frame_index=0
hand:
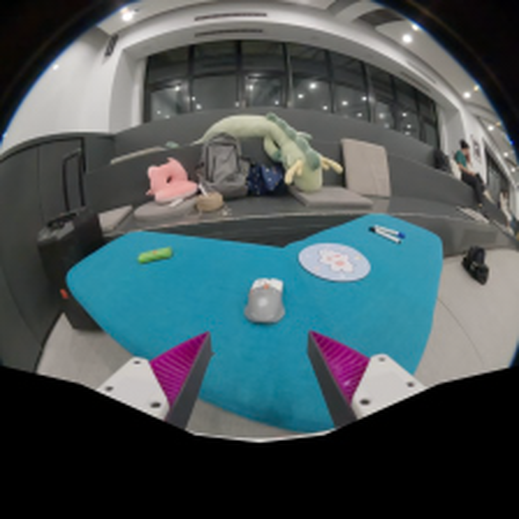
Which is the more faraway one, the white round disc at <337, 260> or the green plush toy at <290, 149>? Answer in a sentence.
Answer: The green plush toy is the farther one.
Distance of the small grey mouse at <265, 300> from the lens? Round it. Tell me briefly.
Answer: 35 cm or so.
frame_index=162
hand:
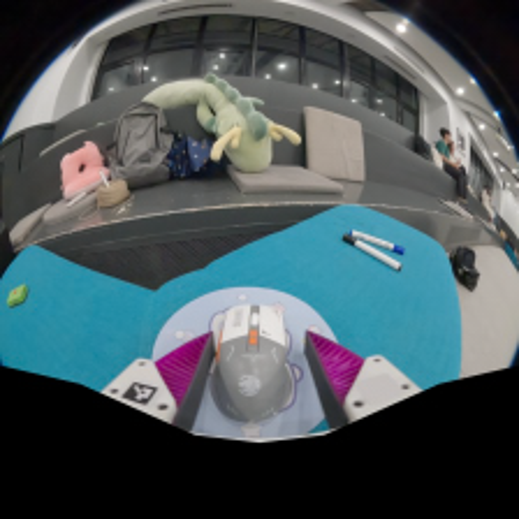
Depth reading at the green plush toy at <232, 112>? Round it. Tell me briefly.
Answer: 70 cm.
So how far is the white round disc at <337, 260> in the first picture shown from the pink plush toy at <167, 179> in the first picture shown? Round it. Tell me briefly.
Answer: Straight line: 120 cm.
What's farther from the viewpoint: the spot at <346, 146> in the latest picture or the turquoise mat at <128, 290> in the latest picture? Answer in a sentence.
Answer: It would be the spot at <346, 146> in the latest picture.
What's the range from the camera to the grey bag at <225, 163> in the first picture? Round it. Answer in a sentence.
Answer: It's about 117 cm away.
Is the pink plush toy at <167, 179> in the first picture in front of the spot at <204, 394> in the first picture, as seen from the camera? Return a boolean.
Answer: False
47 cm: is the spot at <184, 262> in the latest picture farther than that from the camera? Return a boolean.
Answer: True
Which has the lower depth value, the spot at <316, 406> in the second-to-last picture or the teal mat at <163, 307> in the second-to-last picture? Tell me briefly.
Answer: The spot at <316, 406> in the second-to-last picture, I think.
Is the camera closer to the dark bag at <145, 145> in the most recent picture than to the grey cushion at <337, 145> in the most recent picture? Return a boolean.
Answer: True
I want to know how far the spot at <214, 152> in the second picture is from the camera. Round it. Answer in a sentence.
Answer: The spot at <214, 152> in the second picture sits about 65 cm away.
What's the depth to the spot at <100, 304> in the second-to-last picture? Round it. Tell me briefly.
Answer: About 38 cm.
